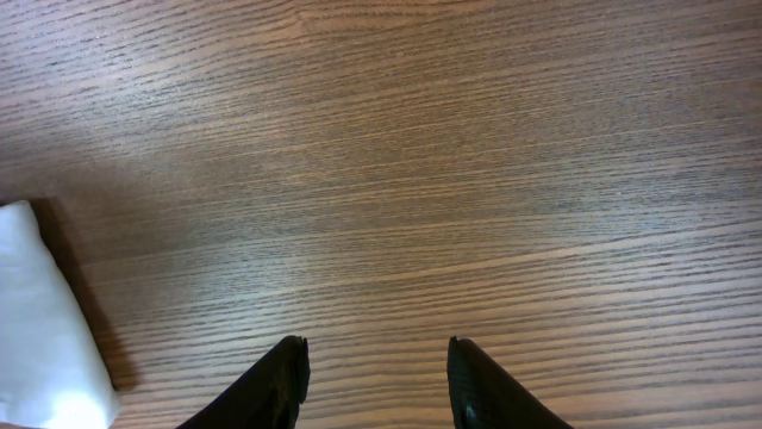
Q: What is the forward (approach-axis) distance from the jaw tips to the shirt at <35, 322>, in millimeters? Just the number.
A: 109
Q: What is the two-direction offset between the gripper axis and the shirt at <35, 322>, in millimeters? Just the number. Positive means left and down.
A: (207, 85)
